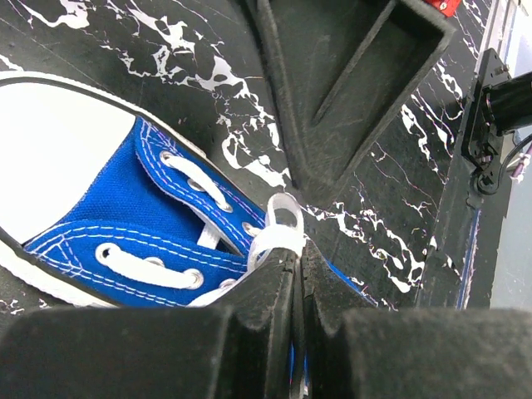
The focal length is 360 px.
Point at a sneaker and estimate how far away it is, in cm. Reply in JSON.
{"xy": [100, 207], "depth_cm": 13.8}
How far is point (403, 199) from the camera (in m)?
0.331
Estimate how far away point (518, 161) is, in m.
0.500
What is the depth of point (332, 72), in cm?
12.7
